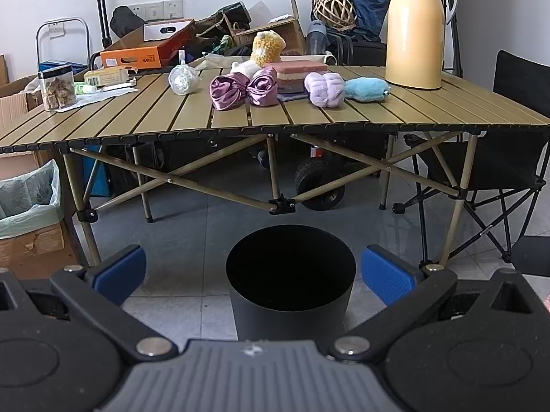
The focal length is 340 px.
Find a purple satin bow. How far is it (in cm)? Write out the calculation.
Position in the image: (262, 87)
Edge pixels: (260, 69), (262, 106)
Apparent size = √((262 - 260)² + (106 - 69)²) = 37 px
True size ≈ 6.4 cm
Distance = focal length · true size / apparent size = 340 · 6.4 / 37 = 58.8 cm
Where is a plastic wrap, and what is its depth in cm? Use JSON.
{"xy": [19, 200], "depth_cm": 71.9}
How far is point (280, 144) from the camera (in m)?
1.59
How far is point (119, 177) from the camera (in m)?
1.21
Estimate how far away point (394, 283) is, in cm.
10.7
